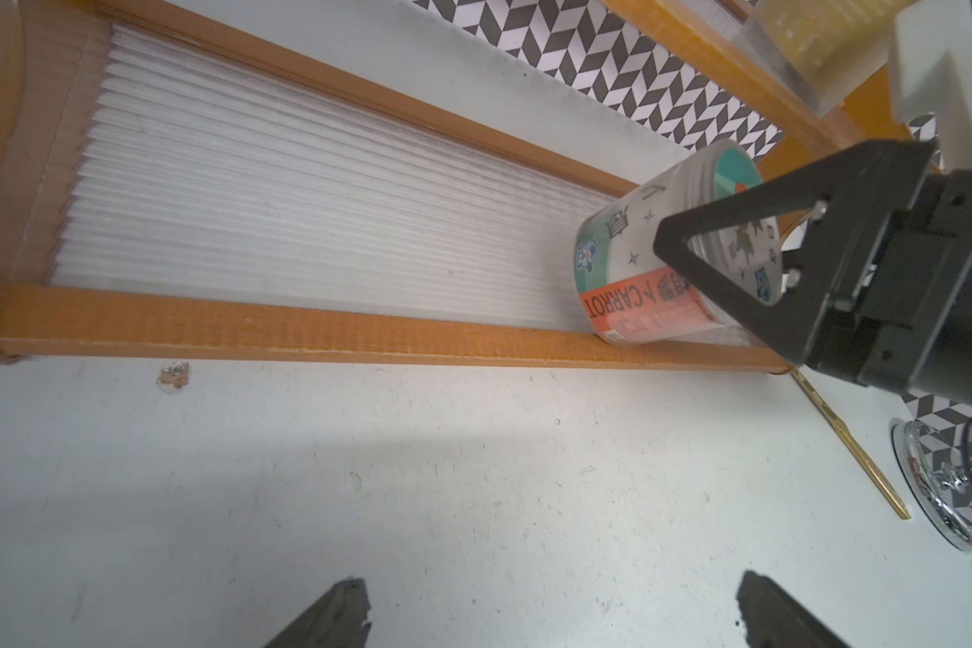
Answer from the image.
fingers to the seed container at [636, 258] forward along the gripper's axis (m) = 0.141
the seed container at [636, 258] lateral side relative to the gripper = right
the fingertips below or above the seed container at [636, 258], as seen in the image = below
